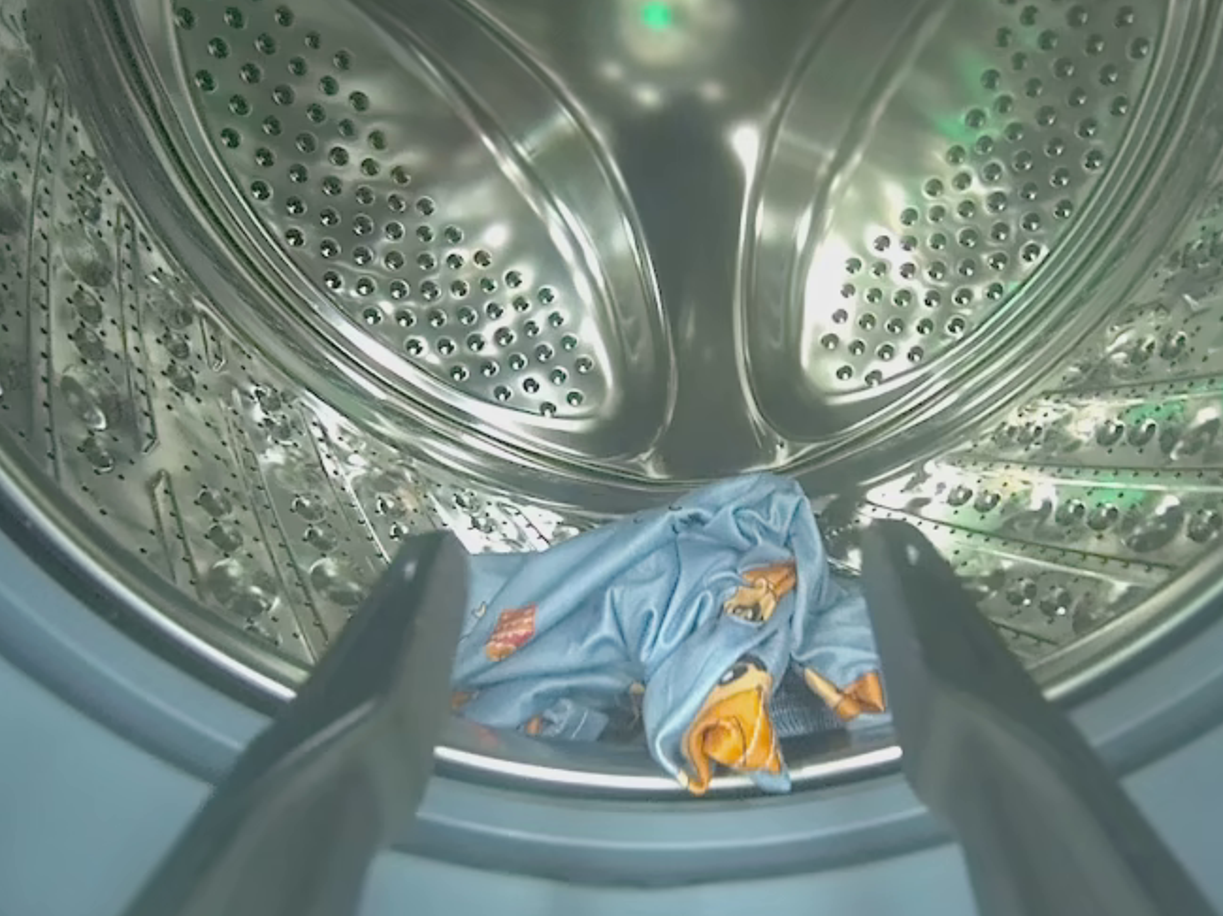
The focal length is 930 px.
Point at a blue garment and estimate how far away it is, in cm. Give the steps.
Location: (602, 619)
Endpoints: (622, 521), (685, 734)
Span in the image = √((685 − 622)² + (734 − 521)²) = 222 px
Actual span ≈ 6.8 cm
Distance = focal length × actual span / span in the image = 930 × 6.8 / 222 = 28.5 cm
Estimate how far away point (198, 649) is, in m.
0.22
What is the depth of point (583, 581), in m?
0.29
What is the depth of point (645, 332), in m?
0.46
